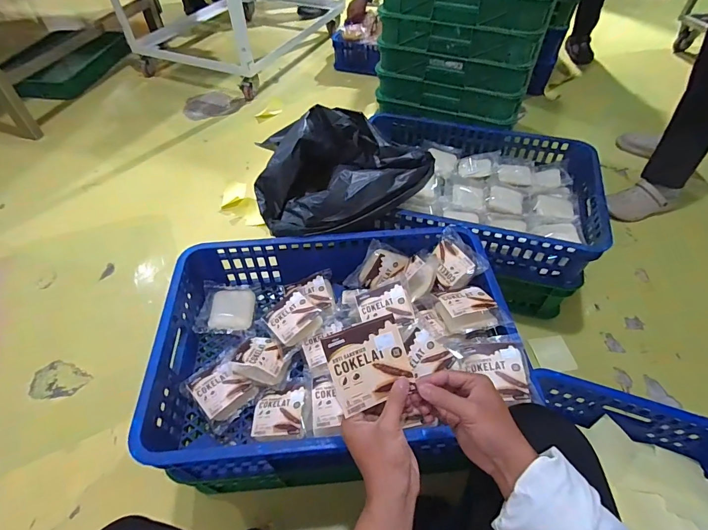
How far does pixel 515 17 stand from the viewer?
862 millimetres

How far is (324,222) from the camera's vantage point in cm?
80.0

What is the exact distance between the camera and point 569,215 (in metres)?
0.93

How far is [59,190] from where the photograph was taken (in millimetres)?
1325

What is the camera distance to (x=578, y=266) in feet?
2.75

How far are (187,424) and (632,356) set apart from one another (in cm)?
98.1

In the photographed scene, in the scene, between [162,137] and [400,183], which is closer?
[400,183]

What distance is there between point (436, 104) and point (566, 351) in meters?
0.73

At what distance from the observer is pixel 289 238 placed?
0.80 m

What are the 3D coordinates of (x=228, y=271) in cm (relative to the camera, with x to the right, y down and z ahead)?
(-28.3, 1.4, 85.8)

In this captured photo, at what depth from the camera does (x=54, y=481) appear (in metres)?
0.74

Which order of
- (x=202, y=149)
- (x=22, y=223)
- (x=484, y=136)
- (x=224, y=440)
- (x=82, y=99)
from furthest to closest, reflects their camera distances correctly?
(x=82, y=99)
(x=202, y=149)
(x=22, y=223)
(x=484, y=136)
(x=224, y=440)

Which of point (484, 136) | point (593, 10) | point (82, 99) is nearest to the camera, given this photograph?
point (484, 136)

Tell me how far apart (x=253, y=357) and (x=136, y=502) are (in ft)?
1.23

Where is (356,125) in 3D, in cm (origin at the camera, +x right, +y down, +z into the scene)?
(0.6, -31.9, 86.8)

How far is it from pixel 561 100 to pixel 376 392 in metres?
1.96

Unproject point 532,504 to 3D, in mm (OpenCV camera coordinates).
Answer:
(164, 221, 351)

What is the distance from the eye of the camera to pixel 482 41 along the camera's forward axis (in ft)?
3.03

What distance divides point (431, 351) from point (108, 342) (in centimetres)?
82.2

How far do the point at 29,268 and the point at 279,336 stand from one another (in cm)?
86.8

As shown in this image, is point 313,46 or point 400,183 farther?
point 313,46

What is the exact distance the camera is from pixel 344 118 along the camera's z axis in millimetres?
883
